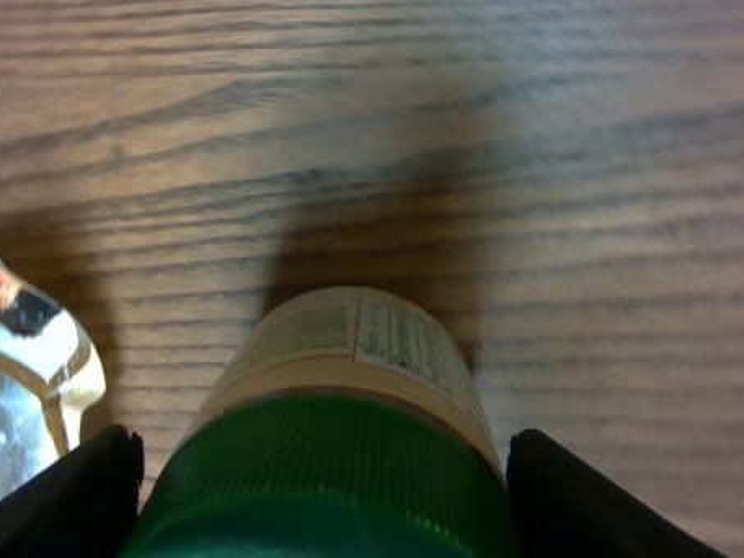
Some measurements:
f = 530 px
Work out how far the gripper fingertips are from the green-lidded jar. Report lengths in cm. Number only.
2.7

